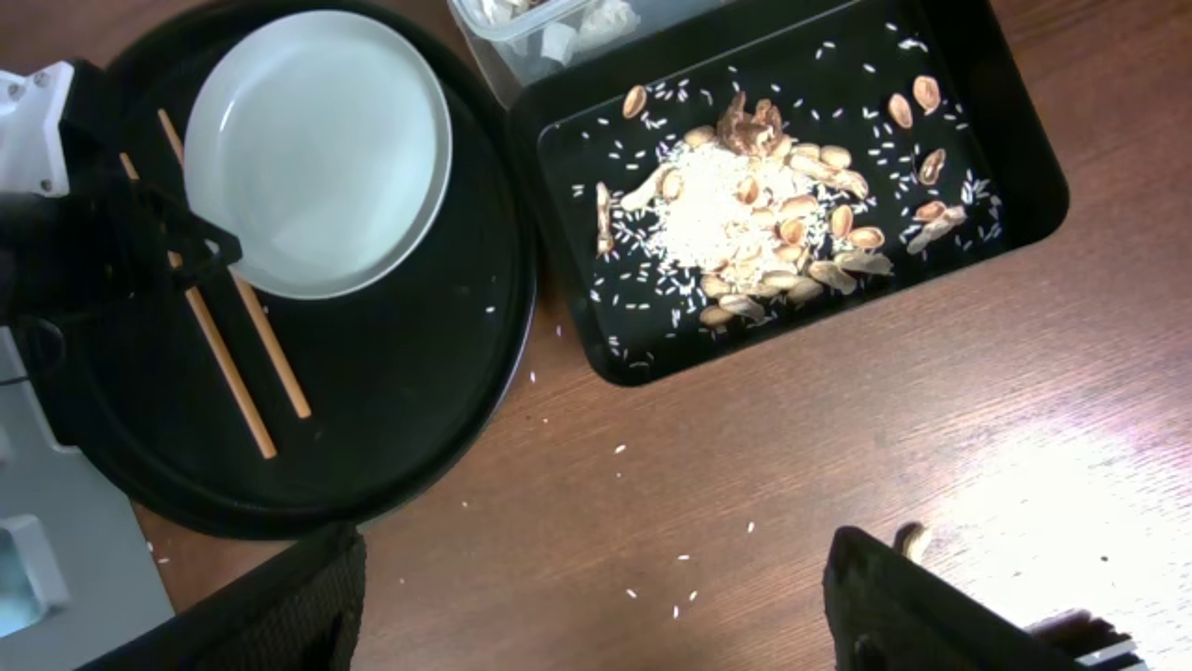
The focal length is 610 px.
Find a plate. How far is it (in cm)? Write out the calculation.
Pixel: (321, 120)
Opposite edges: (242, 40), (399, 262)
Apparent size = sqrt((399 - 242)^2 + (262 - 40)^2) = 272 px
Actual size: about 18.4 cm
Distance = focal length * actual size / apparent size = 610 * 18.4 / 272 = 41.3 cm
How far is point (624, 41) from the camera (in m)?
0.37
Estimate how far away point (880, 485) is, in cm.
36.1
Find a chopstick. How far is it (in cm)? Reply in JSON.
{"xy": [250, 299], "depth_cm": 41.1}
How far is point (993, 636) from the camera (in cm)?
6.1
